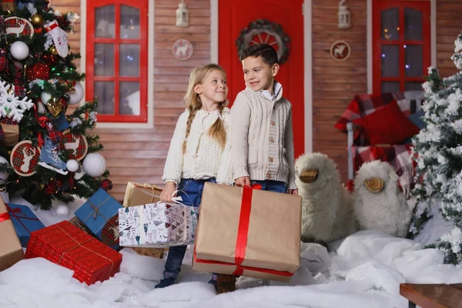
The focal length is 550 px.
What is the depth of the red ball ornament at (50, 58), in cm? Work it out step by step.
Edges: (42, 58), (57, 58)
Actual size ≈ 8.9 cm
Size in pixels = 57 − 42 = 15 px
Depth = focal length × actual size ÷ size in pixels = 550 × 8.9 ÷ 15 = 326.3 cm
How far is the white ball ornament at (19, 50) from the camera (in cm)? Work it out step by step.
Edges: (19, 40), (19, 60)
Actual size ≈ 11.2 cm
Size in pixels = 60 − 40 = 20 px
Depth = focal length × actual size ÷ size in pixels = 550 × 11.2 ÷ 20 = 308.0 cm
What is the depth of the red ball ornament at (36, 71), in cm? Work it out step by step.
Edges: (26, 71), (49, 71)
Actual size ≈ 13.7 cm
Size in pixels = 49 − 26 = 23 px
Depth = focal length × actual size ÷ size in pixels = 550 × 13.7 ÷ 23 = 327.6 cm
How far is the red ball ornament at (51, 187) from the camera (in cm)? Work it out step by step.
Edges: (51, 179), (51, 194)
Actual size ≈ 9.0 cm
Size in pixels = 194 − 179 = 15 px
Depth = focal length × actual size ÷ size in pixels = 550 × 9.0 ÷ 15 = 330.0 cm
